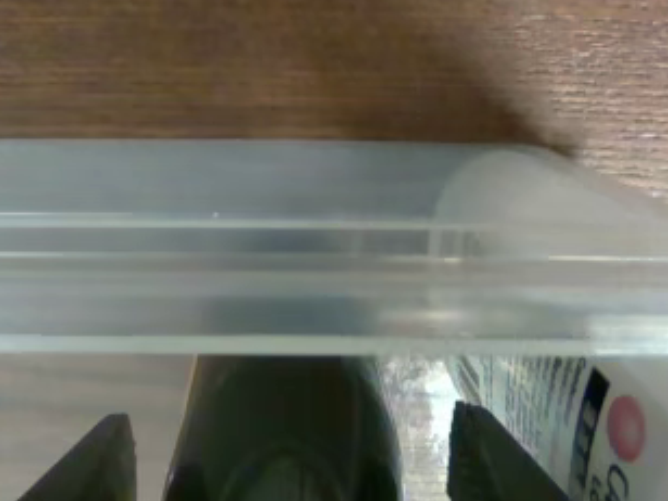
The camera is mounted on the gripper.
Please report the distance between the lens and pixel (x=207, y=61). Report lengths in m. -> I'd say 0.143 m.
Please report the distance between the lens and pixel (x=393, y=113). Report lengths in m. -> I'd say 0.150 m.
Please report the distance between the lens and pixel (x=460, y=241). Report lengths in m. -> I'd say 0.163 m.
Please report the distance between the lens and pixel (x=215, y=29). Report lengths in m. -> I'd say 0.141 m.
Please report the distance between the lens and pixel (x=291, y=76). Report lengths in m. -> I'd say 0.145 m.
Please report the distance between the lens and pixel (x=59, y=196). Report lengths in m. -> I'd say 0.151 m.
